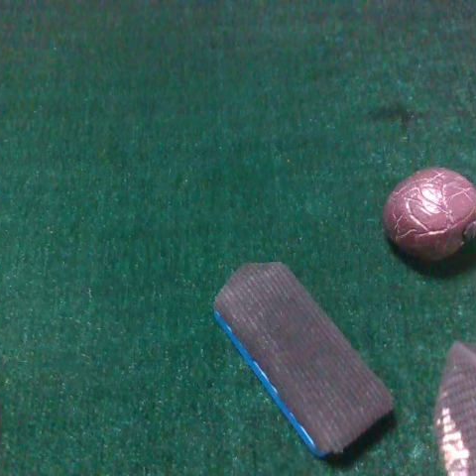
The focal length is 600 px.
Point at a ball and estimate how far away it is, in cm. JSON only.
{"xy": [433, 212], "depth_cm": 37.7}
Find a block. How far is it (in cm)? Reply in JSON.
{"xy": [300, 357], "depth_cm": 34.2}
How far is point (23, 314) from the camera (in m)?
0.383
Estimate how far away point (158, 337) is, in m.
0.378
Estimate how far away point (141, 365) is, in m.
0.368
